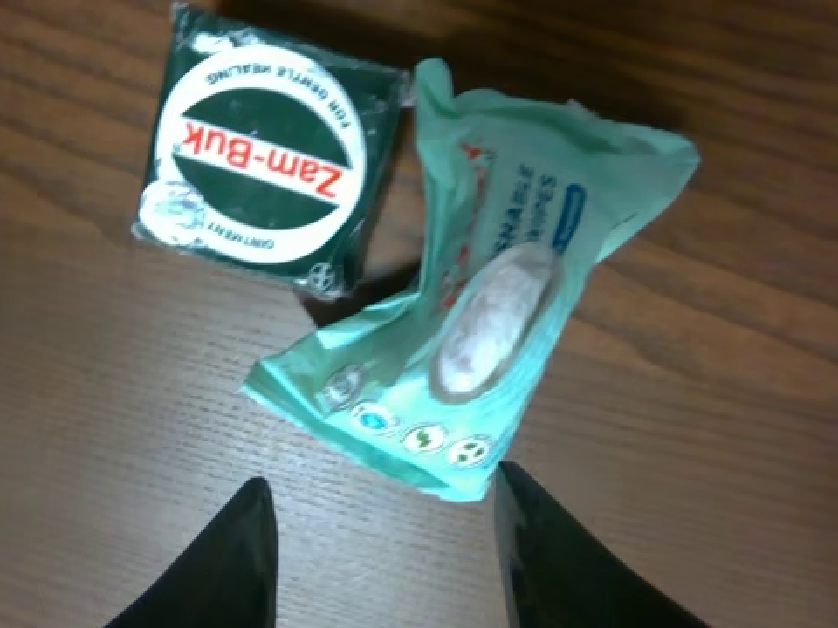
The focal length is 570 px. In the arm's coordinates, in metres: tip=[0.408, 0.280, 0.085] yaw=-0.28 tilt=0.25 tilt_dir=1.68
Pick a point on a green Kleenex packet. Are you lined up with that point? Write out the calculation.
Green Kleenex packet: at (409, 382)
Where the gripper would land: (386, 406)
Error right in the picture ≈ 0.006 m
Error up in the picture ≈ 0.007 m
Picture right, in the arm's axes = (cos(yaw), sin(yaw)) = (cos(-0.28), sin(-0.28)) = (0.961, -0.276)
Picture up, in the arm's axes = (-sin(yaw), cos(yaw)) = (0.276, 0.961)
Move = error right · picture right + error up · picture up = 0.006 · (0.961, -0.276) + 0.007 · (0.276, 0.961) = (0.008, 0.005) m
Goal = tip + move = (0.408, 0.280) + (0.008, 0.005) = (0.416, 0.285) m
Distance to move = √(0.008² + 0.005²) = 0.009 m
Lined up (within 0.02 m)? 0.009 < 0.02, so yes
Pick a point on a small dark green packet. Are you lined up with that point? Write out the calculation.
Small dark green packet: at (276, 121)
Where the gripper would land: (386, 406)
Error right in the picture ≈ -0.030 m
Error up in the picture ≈ 0.072 m
Picture right, in the arm's axes = (cos(yaw), sin(yaw)) = (cos(-0.28), sin(-0.28)) = (0.961, -0.276)
Picture up, in the arm's axes = (-sin(yaw), cos(yaw)) = (0.276, 0.961)
Move = error right · picture right + error up · picture up = -0.030 · (0.961, -0.276) + 0.072 · (0.276, 0.961) = (-0.009, 0.077) m
Goal = tip + move = (0.408, 0.280) + (-0.009, 0.077) = (0.399, 0.357) m
Distance to move = √((-0.009)² + 0.077²) = 0.078 m
Lined up (within 0.02 m)? 0.078 ≥ 0.02, so no
